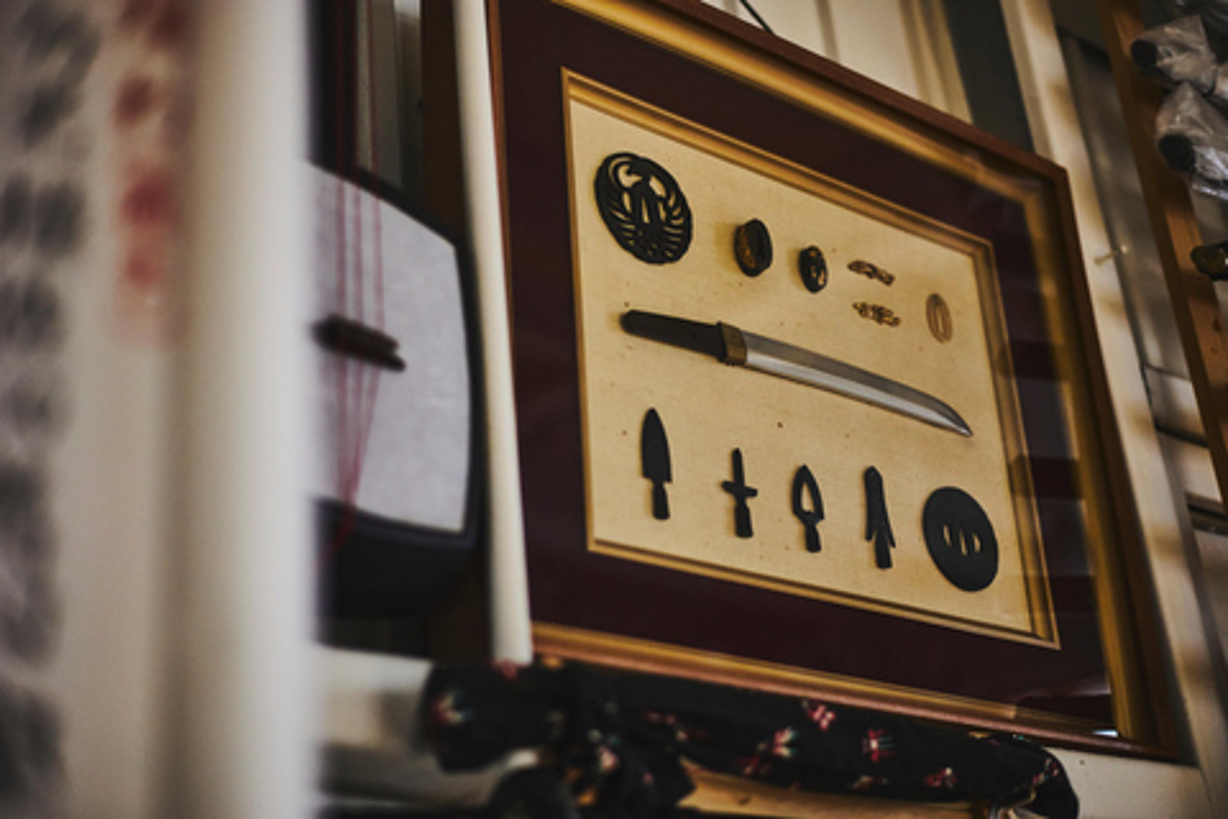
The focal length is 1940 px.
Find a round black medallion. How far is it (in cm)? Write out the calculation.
Position in the image: (643, 208)
Opposite edges: (607, 157), (676, 259)
Size in the image = √((676 - 607)² + (259 - 157)²) = 123 px
Actual size ≈ 7.7 cm
Distance = focal length × actual size / size in the image = 1940 × 7.7 / 123 = 121.4 cm
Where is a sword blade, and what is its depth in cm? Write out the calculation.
Position in the image: (848, 382)
Opposite edges: (743, 336), (970, 428)
Size in the image = √((970 - 743)² + (428 - 336)²) = 245 px
Actual size ≈ 15.8 cm
Distance = focal length × actual size / size in the image = 1940 × 15.8 / 245 = 125.1 cm
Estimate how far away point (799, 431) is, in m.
1.222
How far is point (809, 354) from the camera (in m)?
1.246
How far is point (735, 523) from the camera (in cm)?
115.8
